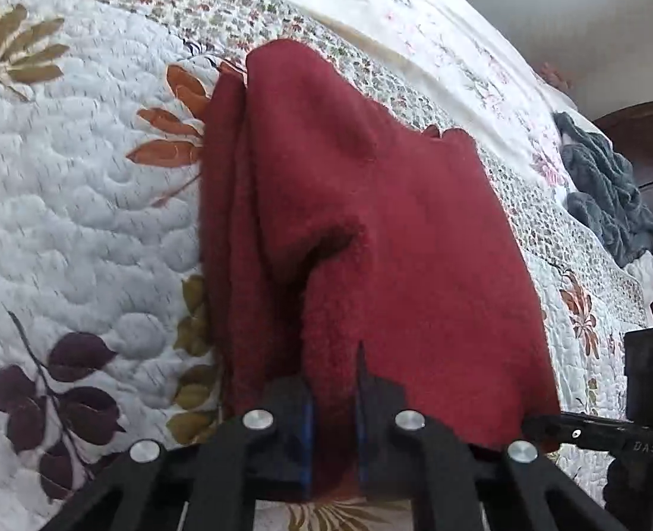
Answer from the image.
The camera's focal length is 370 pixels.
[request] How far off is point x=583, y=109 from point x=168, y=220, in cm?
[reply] Approx. 217.0 cm
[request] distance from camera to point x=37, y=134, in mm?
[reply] Approx. 130 mm
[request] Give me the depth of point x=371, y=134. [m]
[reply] Approx. 0.218 m
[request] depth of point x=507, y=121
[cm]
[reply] Approx. 64.8 cm
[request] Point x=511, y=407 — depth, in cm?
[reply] Approx. 20.4 cm
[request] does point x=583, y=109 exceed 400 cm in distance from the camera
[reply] No
